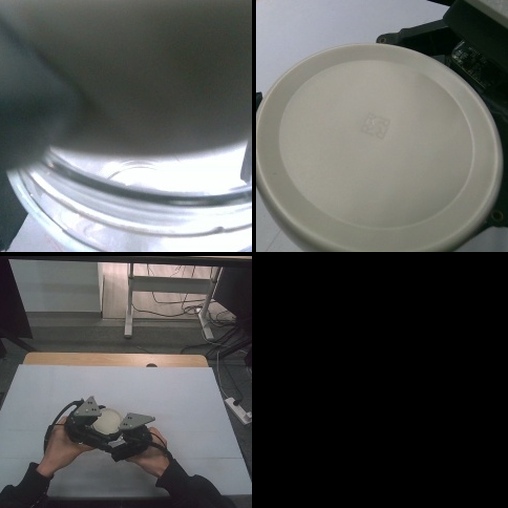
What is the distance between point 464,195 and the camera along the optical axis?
69 mm

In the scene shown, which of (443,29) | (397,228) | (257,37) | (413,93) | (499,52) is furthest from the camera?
(257,37)

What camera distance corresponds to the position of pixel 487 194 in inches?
2.71

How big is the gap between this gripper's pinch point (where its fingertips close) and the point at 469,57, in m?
0.067

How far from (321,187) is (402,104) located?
0.039 meters

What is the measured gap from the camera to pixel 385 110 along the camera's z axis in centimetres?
8.0

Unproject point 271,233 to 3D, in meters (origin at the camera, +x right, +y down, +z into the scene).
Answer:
(-0.102, 0.099, 0.198)

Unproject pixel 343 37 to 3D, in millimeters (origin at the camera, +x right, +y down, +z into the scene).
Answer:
(-63, -145, 368)

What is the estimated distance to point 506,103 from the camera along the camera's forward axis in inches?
3.41

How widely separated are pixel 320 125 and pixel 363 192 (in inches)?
1.02

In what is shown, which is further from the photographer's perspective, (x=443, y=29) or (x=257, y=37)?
(x=257, y=37)

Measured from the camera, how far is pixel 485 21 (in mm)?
108

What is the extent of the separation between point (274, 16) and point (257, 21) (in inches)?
1.24

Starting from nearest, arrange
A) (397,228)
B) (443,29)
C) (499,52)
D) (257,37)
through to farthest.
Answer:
(397,228) → (499,52) → (443,29) → (257,37)

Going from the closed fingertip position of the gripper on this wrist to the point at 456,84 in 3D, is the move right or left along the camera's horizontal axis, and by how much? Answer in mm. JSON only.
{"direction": "right", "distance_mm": 35}

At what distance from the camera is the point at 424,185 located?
0.230 ft

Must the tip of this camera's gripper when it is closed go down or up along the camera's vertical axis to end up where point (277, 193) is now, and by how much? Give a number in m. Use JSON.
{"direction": "down", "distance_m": 0.024}

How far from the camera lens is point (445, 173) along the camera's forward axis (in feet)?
0.238

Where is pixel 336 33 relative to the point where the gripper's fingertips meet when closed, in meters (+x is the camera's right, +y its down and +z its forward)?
(-0.068, -0.148, 0.264)

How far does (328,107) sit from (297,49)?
1.011ft

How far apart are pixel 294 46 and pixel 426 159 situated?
0.339 meters

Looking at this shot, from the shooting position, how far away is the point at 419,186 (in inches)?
2.74

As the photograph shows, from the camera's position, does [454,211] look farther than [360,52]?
No

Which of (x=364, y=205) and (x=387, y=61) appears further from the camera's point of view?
(x=387, y=61)

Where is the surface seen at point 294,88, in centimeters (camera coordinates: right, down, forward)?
(-3.1, -1.3, 7.8)

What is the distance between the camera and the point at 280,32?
365 millimetres
